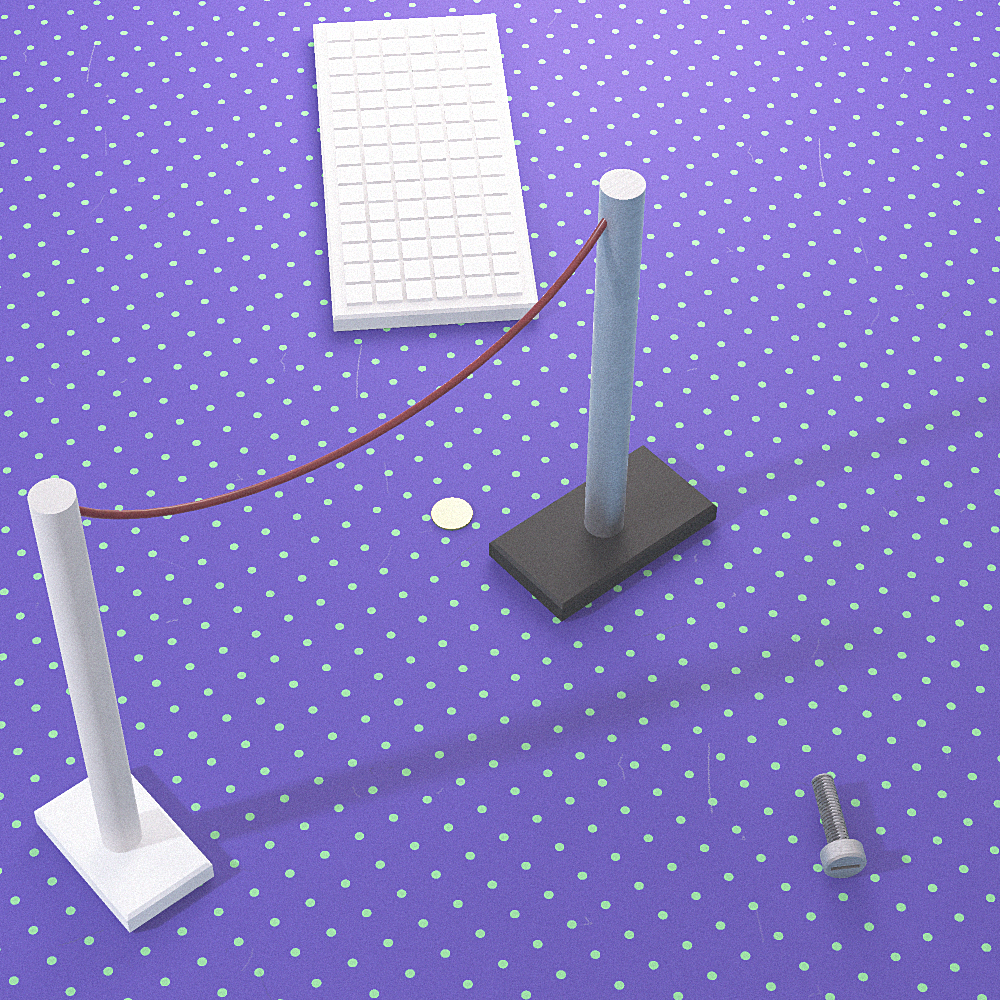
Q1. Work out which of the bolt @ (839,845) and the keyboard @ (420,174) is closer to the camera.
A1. the bolt

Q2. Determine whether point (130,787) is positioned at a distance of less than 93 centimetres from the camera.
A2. nope

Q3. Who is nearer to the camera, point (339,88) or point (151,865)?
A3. point (151,865)

